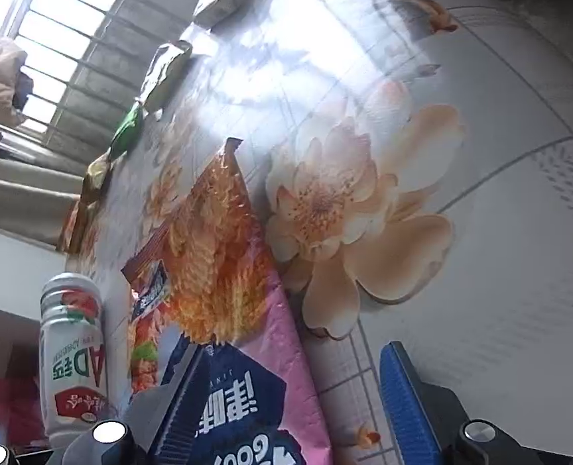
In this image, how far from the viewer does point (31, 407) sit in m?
1.025

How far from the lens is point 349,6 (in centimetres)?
20.0

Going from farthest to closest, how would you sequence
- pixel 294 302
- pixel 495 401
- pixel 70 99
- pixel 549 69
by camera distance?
pixel 70 99 > pixel 294 302 > pixel 549 69 > pixel 495 401

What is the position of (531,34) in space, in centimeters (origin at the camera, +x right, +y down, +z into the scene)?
(10.0, -8.3, 13.2)

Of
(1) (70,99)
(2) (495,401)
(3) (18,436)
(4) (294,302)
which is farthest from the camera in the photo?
(1) (70,99)

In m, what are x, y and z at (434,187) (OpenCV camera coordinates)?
(0.047, -0.015, 0.124)

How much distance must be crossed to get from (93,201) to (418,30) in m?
0.521

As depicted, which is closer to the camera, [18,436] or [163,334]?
[163,334]

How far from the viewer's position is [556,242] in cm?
9.0

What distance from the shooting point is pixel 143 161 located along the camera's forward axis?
1.337ft

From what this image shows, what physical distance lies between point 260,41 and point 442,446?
0.920 ft

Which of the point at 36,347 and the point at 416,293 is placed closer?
the point at 416,293

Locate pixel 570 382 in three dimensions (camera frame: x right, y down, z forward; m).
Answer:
(0.068, 0.035, 0.075)

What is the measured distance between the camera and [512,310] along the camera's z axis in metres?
0.094

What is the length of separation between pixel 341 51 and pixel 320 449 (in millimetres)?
177

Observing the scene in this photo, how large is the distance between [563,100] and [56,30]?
7.252 ft

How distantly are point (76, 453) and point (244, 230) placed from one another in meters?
0.119

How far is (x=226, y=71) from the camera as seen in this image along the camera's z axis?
1.015 ft

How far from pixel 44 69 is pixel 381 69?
7.307 ft

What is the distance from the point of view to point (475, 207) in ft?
0.366

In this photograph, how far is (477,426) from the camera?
0.240 feet

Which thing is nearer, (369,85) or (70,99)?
(369,85)

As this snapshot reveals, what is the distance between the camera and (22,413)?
0.996m
